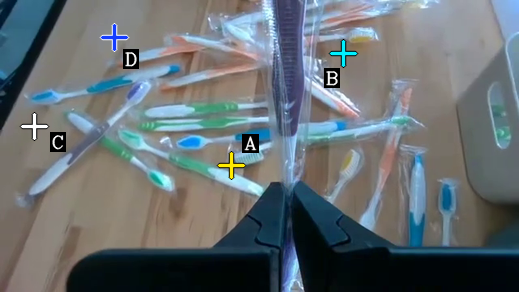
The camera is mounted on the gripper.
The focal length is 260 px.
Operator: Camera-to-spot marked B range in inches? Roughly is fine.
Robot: 13
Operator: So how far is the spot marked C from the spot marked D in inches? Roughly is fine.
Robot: 6
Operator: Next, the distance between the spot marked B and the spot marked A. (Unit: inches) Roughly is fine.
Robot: 8
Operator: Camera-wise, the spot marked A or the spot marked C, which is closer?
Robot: spot marked A
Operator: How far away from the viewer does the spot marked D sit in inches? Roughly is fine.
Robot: 14
